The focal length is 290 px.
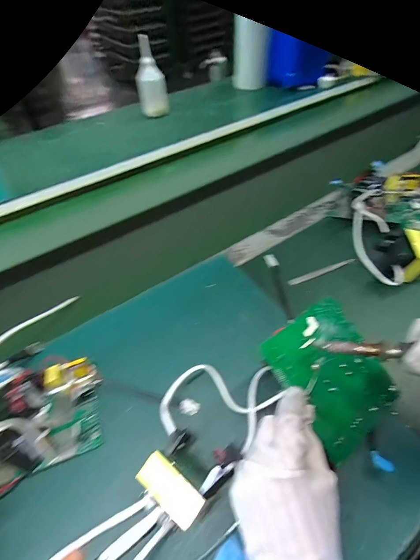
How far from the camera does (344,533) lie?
10.71 inches

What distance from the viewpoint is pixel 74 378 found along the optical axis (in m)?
0.393

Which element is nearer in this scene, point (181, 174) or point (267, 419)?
point (267, 419)

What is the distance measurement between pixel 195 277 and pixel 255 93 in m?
0.822

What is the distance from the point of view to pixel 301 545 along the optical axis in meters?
0.188

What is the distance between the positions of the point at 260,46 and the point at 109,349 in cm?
121.2

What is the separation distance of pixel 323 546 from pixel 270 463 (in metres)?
0.057

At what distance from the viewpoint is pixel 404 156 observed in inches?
25.76

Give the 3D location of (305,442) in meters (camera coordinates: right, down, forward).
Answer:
(0.073, 0.124, 0.220)

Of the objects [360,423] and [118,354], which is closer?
[360,423]

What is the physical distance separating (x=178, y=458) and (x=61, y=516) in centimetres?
14.8

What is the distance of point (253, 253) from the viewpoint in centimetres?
55.0

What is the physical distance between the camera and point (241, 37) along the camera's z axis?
114.5 centimetres

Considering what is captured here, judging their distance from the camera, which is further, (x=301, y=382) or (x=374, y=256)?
(x=374, y=256)

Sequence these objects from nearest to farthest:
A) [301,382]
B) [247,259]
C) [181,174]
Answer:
1. [301,382]
2. [247,259]
3. [181,174]

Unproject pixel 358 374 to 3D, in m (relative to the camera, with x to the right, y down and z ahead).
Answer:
(0.168, 0.107, 0.327)

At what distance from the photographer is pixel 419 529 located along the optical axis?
273 millimetres

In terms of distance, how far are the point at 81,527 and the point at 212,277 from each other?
35.2 cm

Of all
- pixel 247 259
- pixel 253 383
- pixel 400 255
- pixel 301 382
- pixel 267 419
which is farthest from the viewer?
pixel 247 259

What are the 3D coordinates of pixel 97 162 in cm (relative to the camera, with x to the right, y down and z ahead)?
(-31.8, -33.2, 81.5)

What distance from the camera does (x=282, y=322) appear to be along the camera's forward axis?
0.410 meters

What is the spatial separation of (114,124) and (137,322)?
0.928 metres

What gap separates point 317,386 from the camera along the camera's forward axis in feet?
1.021
